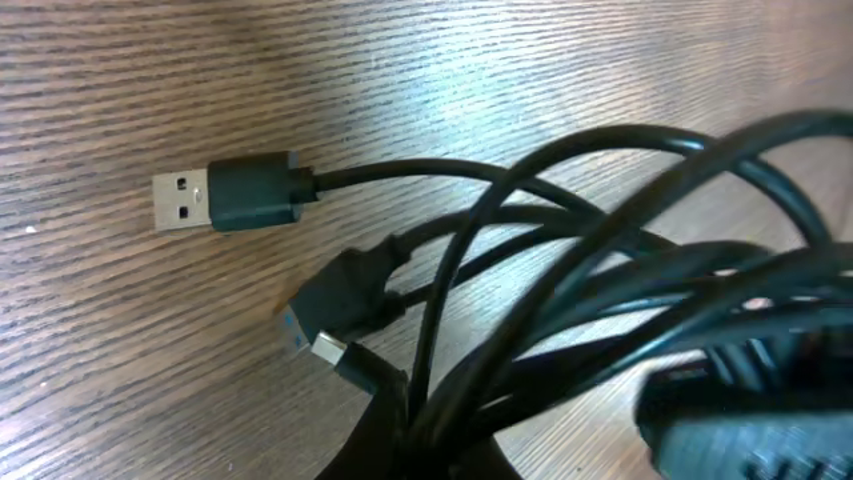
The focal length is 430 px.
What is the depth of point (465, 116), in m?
0.142
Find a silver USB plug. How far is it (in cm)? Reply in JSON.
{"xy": [181, 212], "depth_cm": 9.8}
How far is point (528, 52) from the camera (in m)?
0.153
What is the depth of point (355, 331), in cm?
12.6
